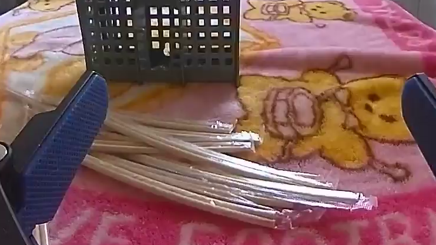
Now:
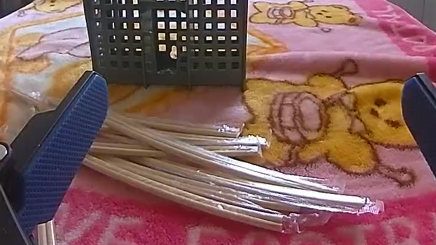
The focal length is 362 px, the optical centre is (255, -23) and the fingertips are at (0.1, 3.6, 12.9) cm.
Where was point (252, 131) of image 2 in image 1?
[246, 127]
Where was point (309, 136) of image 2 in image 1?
[303, 131]
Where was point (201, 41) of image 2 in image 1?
[194, 37]
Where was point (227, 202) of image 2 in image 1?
[219, 199]
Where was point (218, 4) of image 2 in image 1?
[211, 1]
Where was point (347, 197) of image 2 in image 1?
[341, 193]
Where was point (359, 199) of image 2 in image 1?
[353, 194]
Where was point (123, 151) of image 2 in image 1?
[117, 148]
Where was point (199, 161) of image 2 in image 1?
[192, 158]
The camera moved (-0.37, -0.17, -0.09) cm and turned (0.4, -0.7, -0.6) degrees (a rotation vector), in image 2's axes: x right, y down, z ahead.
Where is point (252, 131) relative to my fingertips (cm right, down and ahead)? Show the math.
Same point in image 1: (246, 127)
Lens distortion: too large to triangulate
Estimated depth ≈ 30.0 cm
Right of the camera ≈ -0.2 cm
Down from the camera ≈ 13.7 cm
From the fingertips = (right, down, depth) - fingertips = (-0.2, 13.7, 30.0) - (0.1, 3.6, 12.9) = (-0.3, 10.1, 17.1) cm
Between the fingers? no
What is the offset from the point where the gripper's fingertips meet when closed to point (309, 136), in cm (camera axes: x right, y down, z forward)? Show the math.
Same point in image 1: (303, 131)
Lens distortion: too large to triangulate
Estimated depth ≈ 29.3 cm
Right of the camera ≈ 4.8 cm
Down from the camera ≈ 13.9 cm
From the fingertips = (right, down, depth) - fingertips = (4.8, 13.9, 29.3) - (0.1, 3.6, 12.9) = (4.7, 10.3, 16.4) cm
Between the fingers? no
